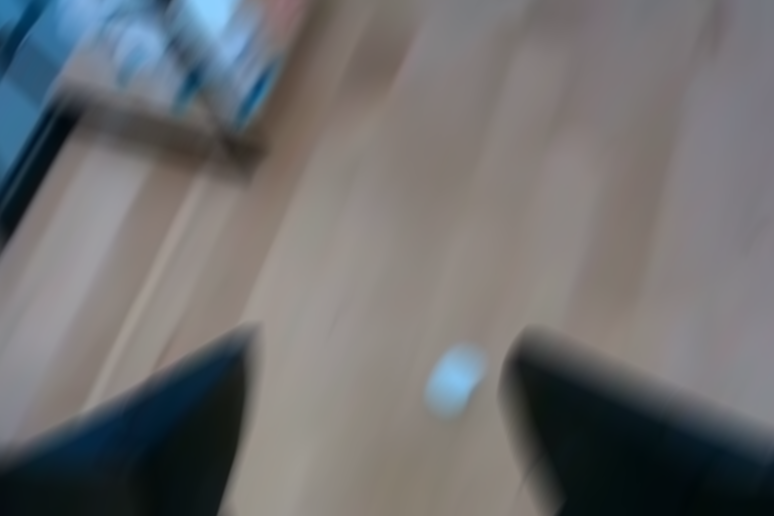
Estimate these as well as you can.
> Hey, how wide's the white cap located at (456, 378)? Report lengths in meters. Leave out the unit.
0.029
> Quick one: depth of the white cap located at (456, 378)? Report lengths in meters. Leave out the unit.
0.305
